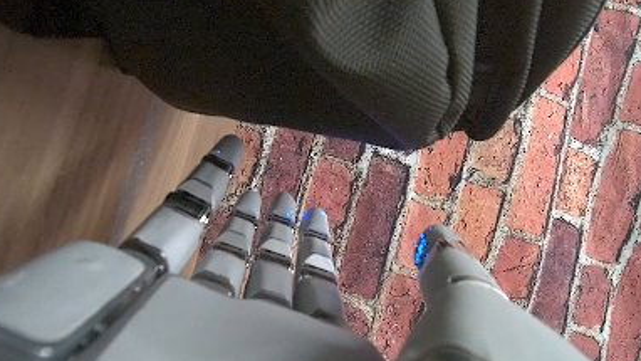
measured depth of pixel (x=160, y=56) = 12cm.
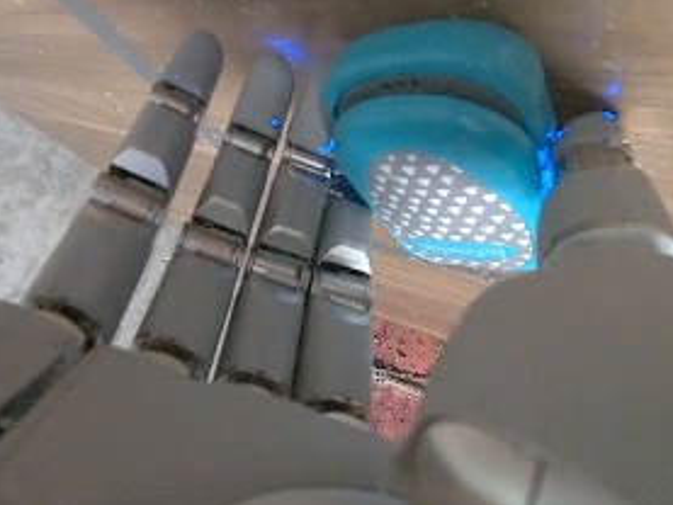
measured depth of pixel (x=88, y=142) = 37cm.
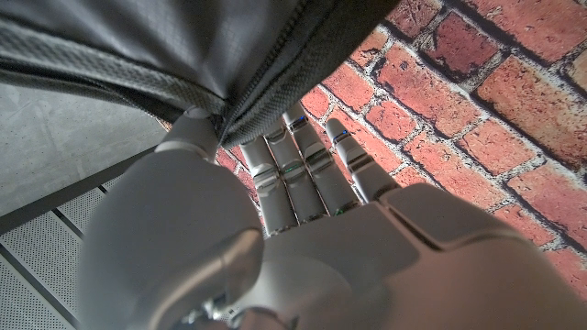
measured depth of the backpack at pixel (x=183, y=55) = 6cm.
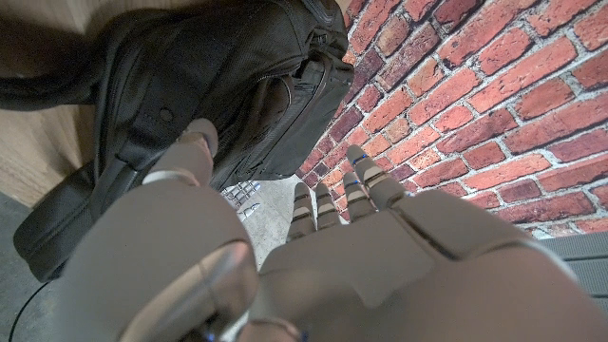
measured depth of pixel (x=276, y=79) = 22cm.
